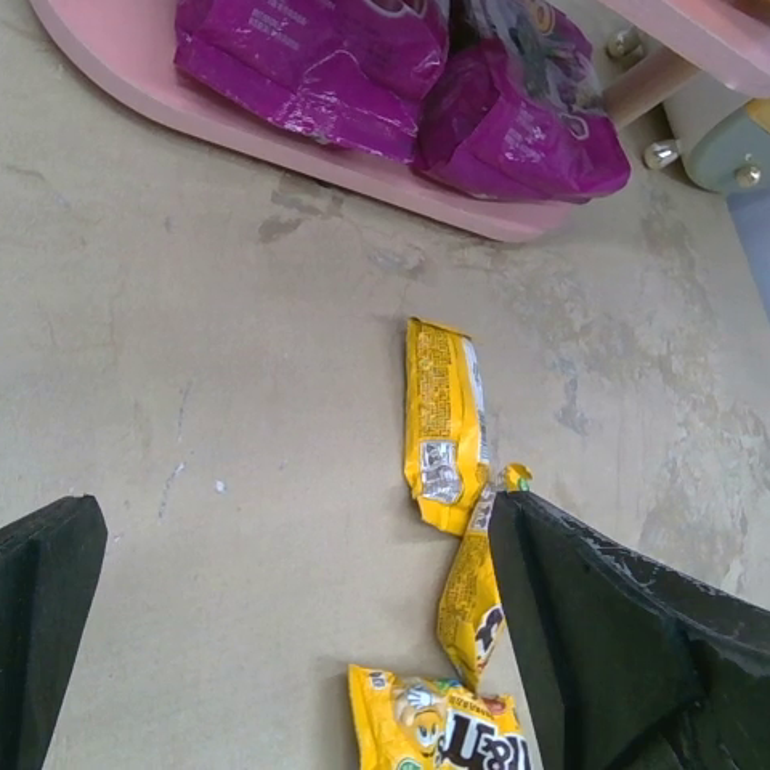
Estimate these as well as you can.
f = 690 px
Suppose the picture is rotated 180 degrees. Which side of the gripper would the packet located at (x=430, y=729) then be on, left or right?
Left.
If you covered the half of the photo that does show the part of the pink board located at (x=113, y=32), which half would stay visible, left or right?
Right.
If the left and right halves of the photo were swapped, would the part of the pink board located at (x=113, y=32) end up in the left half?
No.
